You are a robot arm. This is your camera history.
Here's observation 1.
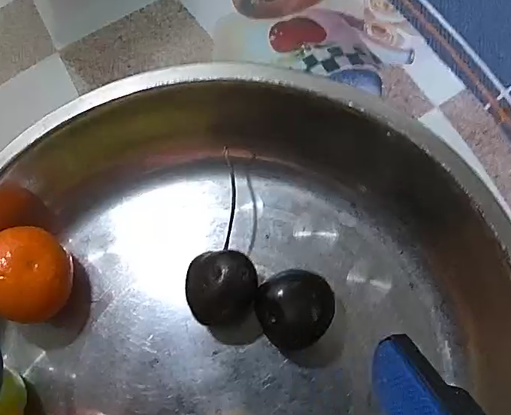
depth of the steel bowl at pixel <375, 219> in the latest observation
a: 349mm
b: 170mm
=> b: 170mm
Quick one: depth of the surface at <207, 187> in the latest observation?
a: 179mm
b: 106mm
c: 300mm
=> a: 179mm
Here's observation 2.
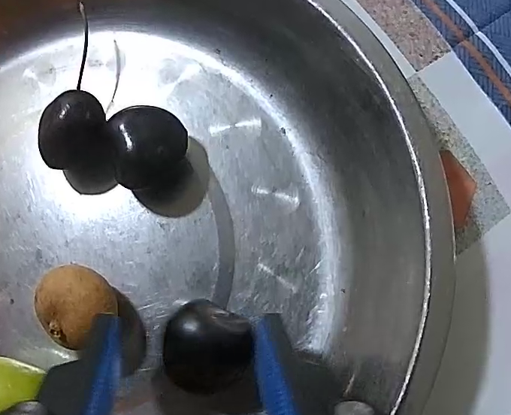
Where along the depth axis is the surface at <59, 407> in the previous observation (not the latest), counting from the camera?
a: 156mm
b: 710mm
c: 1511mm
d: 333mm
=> a: 156mm
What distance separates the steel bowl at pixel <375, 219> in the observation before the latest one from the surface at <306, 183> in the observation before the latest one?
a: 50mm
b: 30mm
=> b: 30mm
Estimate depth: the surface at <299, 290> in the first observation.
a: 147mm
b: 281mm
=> a: 147mm
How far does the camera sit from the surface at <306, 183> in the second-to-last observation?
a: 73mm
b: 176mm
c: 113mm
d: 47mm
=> b: 176mm
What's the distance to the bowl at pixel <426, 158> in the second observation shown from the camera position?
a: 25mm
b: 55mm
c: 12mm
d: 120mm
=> d: 120mm
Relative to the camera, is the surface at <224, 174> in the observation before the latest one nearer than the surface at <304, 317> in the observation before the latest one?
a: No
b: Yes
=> a: No
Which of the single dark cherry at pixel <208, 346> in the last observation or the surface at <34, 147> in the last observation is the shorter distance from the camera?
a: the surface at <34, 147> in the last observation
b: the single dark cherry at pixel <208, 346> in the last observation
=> b: the single dark cherry at pixel <208, 346> in the last observation
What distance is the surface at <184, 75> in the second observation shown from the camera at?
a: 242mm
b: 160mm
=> b: 160mm
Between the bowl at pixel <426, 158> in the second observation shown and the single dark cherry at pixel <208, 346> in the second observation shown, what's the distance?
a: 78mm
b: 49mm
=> a: 78mm
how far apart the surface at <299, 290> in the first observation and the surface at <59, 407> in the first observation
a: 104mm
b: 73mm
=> a: 104mm
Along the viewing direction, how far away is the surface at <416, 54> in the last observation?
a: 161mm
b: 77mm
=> a: 161mm
